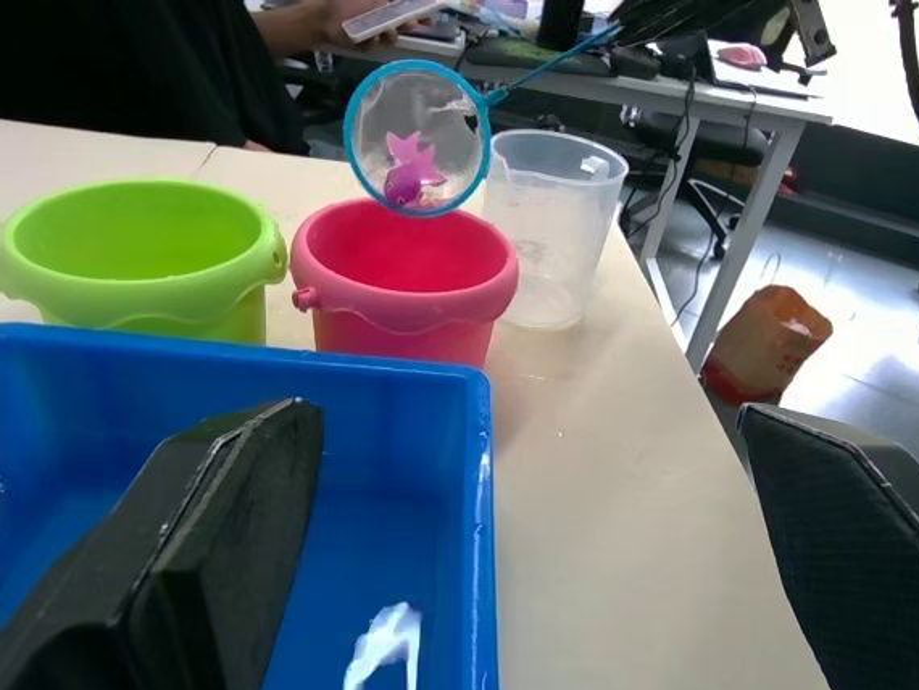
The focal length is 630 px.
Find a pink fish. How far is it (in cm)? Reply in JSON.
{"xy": [413, 173], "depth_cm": 33.5}
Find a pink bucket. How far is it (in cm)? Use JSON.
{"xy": [357, 253], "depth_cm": 36.1}
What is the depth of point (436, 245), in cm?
37.8
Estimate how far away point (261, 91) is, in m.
0.962
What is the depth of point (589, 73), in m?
0.973
